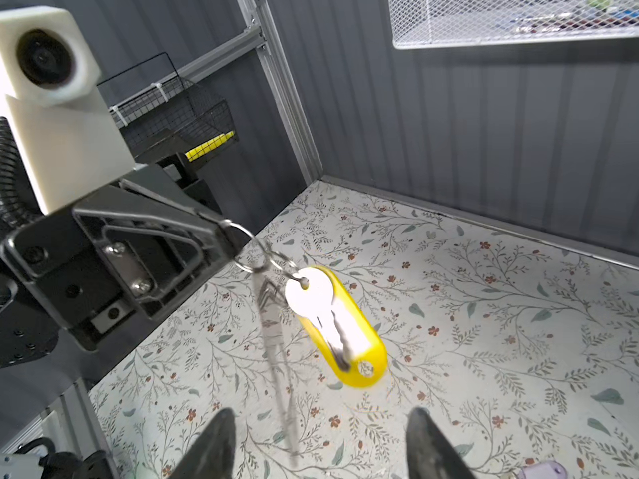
how far ahead of the gripper tips is the lilac key near <541, 476> along its axis
(in m) A rough figure will do.
0.16 meters
How far laterally do the gripper fingers have to travel to be aligned with the lilac key near <541, 476>, in m? A rough figure will do.
Right: 0.24 meters
camera view, up or down, to get the fingers pointed at the lilac key near <541, 476>
Down
